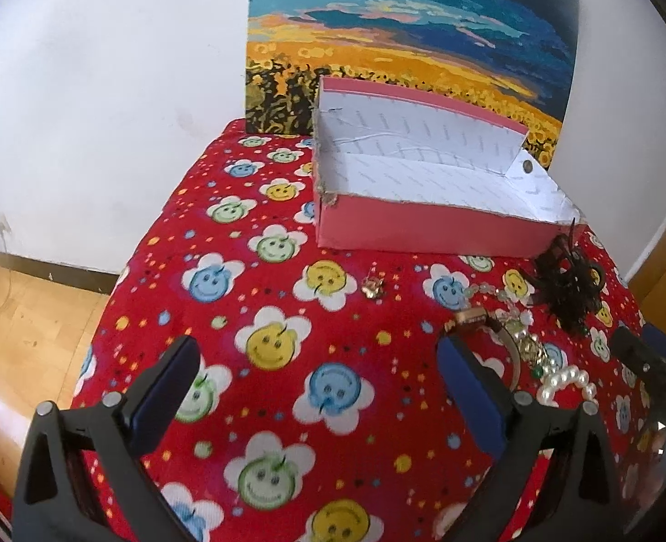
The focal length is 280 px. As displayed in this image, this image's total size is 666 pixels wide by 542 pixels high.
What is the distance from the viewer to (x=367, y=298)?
0.17 metres

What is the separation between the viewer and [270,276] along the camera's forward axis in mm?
172

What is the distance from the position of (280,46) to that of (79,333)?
912mm

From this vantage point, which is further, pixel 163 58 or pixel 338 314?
pixel 163 58

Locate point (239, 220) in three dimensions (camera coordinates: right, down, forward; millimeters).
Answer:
(-71, -38, 203)

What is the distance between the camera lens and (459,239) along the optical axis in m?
0.19

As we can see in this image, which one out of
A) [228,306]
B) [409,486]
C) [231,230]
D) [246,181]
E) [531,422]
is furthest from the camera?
[246,181]

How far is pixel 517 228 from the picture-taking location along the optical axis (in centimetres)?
18.1

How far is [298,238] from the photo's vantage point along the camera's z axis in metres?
0.20

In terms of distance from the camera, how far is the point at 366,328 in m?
0.16

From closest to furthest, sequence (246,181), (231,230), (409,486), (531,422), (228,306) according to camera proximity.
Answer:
(531,422), (409,486), (228,306), (231,230), (246,181)

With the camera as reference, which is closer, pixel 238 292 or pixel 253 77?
pixel 238 292

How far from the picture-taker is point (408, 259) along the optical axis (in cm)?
19.7

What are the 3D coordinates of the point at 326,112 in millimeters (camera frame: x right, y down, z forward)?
(-5, -163, 258)

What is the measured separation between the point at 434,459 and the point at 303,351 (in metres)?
0.09

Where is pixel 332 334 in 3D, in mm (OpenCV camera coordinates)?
(0, 35, 154)

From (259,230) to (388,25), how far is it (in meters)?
0.29

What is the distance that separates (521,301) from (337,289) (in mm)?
148

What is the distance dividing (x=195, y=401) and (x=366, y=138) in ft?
0.95

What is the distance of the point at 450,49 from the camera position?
245mm

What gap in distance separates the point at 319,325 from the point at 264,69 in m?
0.30

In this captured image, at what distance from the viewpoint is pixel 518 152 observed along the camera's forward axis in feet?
0.94

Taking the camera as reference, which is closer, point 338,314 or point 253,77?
point 338,314
